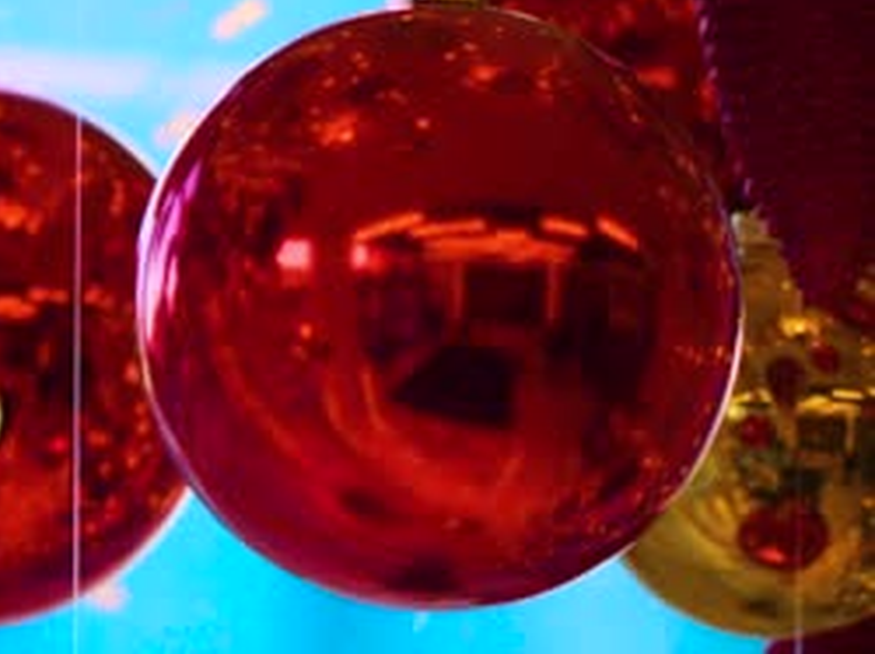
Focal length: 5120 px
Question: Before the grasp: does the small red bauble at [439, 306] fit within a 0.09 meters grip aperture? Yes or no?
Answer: No.

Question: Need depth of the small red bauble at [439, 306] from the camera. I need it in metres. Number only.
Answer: 1.54

